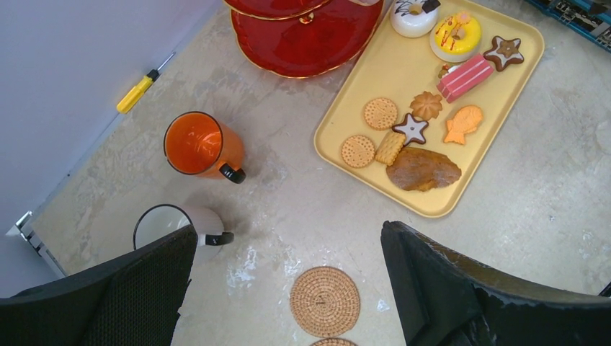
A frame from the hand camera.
Operator: Between the white mug at pixel (166,218) and the image centre, which has the smaller pixel x-coordinate, the centre or the object?
Robot: the object
Operator: Pulling the orange mug at pixel (202,144) toward the side edge of the photo it's farthest from: right or left?
Robot: right
Operator: If you kept only the pixel columns with index below width / 2, would the white mug at pixel (166,218) still be visible?
Robot: yes
